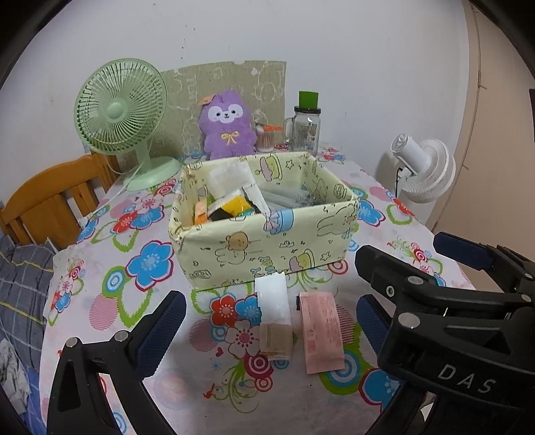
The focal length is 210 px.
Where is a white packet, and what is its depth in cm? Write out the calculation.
Location: (274, 301)
Opposite edges: (260, 319), (291, 317)
Size in pixels = √((291 - 260)² + (319 - 317)²) = 31 px
Real size ≈ 3.1 cm
Distance from the camera = focal length × real size / size in pixels = 210 × 3.1 / 31 = 21.0 cm
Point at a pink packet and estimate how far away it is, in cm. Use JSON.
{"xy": [320, 331], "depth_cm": 18.6}
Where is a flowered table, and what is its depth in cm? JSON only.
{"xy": [192, 368], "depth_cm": 16.2}
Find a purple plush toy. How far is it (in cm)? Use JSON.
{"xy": [227, 127], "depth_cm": 45.1}
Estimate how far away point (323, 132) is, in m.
0.636
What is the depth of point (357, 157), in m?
0.731
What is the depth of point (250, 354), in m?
0.178
